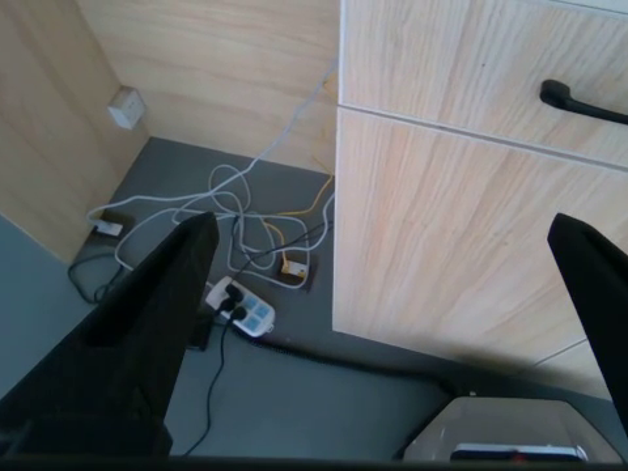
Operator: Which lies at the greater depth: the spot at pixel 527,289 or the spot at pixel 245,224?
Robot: spot at pixel 245,224
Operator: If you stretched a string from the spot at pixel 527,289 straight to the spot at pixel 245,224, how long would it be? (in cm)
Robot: 70.8
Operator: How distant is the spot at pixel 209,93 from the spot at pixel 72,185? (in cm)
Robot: 36.5
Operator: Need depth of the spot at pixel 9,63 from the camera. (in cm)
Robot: 83.3
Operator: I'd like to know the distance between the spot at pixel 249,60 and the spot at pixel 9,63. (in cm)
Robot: 41.6
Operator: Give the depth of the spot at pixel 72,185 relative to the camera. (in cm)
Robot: 102.3
